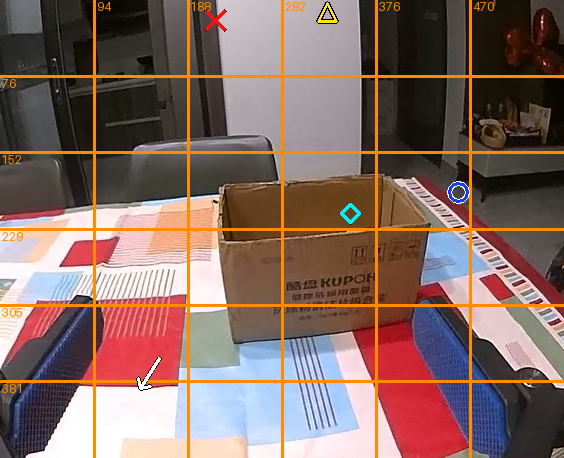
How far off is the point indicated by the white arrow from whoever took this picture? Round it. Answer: 39 cm.
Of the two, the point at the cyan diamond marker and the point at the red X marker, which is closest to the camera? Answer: The point at the cyan diamond marker.
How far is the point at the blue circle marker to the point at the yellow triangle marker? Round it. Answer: 170 cm.
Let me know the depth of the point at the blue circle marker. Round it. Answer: 250 cm.
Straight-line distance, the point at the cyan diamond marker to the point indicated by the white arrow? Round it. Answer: 37 cm.
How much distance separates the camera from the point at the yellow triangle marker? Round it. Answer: 136 cm.
